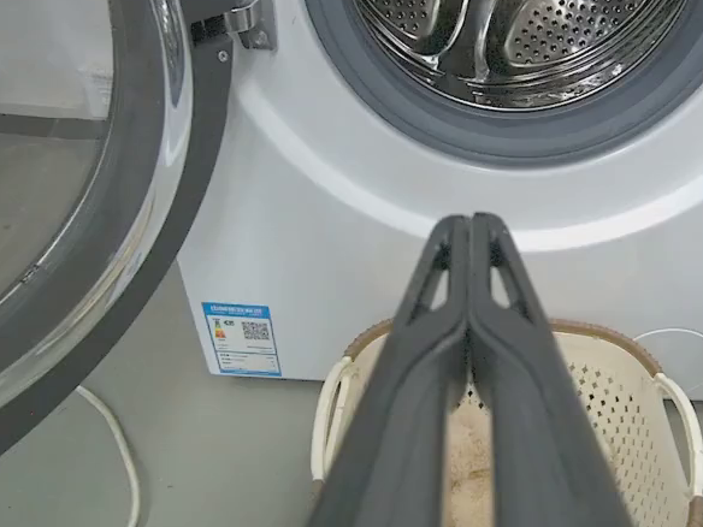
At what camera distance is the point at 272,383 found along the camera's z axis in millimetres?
737

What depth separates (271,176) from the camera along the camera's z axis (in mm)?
521

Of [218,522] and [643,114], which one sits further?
[218,522]

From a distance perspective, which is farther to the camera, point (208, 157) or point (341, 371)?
point (341, 371)

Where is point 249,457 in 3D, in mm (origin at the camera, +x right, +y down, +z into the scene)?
(-100, 199, 664)

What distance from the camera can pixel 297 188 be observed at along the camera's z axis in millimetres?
523

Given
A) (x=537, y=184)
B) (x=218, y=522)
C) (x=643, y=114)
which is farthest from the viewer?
(x=218, y=522)

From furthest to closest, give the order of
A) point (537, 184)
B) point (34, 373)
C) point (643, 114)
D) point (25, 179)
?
point (537, 184), point (643, 114), point (25, 179), point (34, 373)

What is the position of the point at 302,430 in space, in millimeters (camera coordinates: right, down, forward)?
(-49, 178, 680)

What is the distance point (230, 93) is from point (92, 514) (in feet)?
1.406

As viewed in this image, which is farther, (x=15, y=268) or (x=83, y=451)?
(x=83, y=451)

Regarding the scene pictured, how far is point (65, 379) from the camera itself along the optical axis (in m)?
0.421

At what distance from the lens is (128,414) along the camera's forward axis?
72.6 cm

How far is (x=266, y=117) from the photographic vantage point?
1.628 ft

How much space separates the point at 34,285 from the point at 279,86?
22.2cm

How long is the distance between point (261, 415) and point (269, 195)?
0.281 meters

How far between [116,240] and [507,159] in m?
0.298

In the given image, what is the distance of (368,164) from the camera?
1.693 ft

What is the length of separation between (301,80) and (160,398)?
1.403 ft

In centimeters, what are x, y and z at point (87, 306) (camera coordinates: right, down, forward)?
(-12.6, 2.0, 32.3)

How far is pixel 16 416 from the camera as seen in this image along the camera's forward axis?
0.395 meters

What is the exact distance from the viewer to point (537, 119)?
0.480 m

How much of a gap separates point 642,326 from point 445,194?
0.245 m
